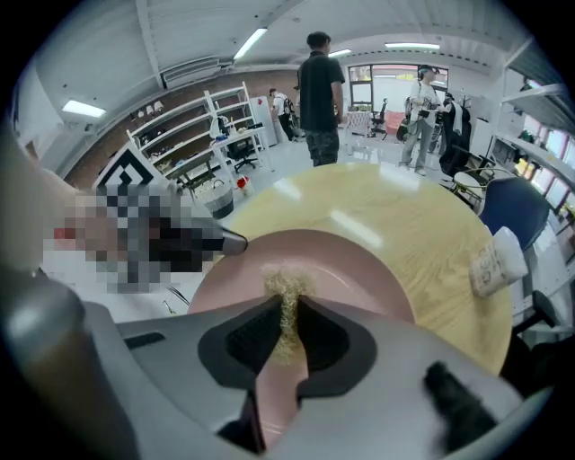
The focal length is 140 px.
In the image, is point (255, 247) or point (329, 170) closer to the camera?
point (255, 247)

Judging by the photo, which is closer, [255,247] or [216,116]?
[255,247]

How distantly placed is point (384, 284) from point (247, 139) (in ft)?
9.819

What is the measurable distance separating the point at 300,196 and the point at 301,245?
0.150 meters

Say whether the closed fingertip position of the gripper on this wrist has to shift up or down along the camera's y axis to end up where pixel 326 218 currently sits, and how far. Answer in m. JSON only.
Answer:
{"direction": "up", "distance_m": 0.072}

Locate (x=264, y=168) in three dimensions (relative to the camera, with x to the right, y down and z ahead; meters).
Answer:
(-0.530, -1.229, 2.569)

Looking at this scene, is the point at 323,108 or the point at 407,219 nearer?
the point at 407,219

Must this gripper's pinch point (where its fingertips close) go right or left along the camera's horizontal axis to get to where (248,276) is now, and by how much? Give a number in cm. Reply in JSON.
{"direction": "left", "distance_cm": 5.8}

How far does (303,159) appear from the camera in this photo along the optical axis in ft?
8.494

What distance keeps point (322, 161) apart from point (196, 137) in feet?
10.985

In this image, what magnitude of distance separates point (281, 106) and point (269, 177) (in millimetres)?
2404

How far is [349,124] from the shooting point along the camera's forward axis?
193.4 cm

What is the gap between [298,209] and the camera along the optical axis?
26.8 centimetres

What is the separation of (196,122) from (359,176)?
446.3 centimetres

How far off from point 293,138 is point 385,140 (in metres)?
2.692

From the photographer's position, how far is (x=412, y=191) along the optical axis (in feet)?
0.780

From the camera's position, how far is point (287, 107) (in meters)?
2.859

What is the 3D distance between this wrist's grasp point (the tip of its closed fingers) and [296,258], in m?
0.080

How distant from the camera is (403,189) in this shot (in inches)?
9.79

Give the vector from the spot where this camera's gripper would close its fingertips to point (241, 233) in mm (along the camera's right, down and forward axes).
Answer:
(-90, -45, 150)

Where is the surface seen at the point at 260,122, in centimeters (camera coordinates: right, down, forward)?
(-49.0, -175.3, 185.8)

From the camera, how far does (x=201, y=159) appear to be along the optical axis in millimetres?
1613

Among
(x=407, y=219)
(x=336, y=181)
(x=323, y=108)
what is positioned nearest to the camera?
(x=407, y=219)

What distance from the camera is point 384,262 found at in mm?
160

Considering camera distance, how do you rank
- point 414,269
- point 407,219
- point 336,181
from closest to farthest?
point 414,269, point 407,219, point 336,181

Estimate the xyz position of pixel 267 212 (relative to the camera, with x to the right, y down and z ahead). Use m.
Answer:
(-0.050, -0.036, 0.283)

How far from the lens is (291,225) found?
239mm
